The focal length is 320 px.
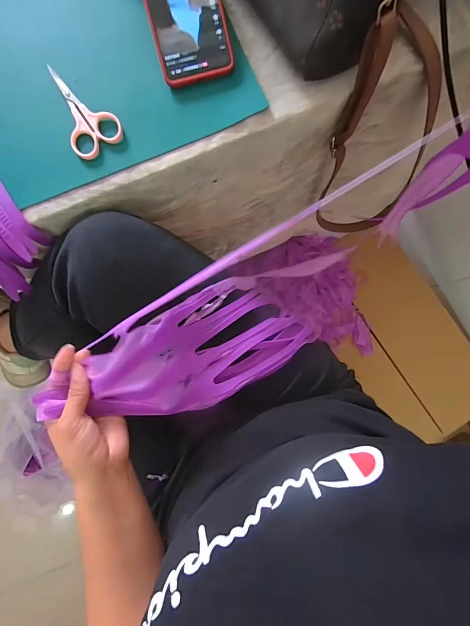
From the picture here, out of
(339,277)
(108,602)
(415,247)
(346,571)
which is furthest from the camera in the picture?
(415,247)

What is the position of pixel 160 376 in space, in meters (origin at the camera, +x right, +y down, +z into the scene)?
(-0.082, 0.070, 0.352)

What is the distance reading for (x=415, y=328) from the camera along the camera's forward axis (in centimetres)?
85.9

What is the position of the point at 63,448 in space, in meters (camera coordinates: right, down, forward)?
(-0.165, 0.130, 0.308)

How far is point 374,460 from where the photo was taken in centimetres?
23.3

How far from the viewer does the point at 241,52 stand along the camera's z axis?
0.36 meters

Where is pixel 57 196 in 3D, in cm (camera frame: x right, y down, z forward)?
(-19.7, -13.0, 35.7)

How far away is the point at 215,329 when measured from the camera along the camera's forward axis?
37.6 centimetres

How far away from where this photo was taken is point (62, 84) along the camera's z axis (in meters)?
0.36

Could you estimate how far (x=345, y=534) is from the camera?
20.1cm

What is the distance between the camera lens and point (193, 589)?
221mm

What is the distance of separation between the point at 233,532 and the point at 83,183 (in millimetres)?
373

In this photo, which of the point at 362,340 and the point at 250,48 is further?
the point at 362,340

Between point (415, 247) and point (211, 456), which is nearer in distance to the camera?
point (211, 456)

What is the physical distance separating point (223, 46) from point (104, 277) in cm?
28.0

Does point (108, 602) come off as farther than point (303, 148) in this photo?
No

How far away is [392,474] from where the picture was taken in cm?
21.7

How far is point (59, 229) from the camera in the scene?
379 mm

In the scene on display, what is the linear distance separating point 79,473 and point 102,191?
289 mm

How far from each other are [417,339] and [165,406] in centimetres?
75.9

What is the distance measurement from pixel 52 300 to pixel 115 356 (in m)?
0.13

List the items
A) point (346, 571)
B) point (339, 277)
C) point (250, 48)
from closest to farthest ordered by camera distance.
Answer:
point (346, 571), point (250, 48), point (339, 277)

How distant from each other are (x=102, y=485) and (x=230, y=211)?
38.7 cm
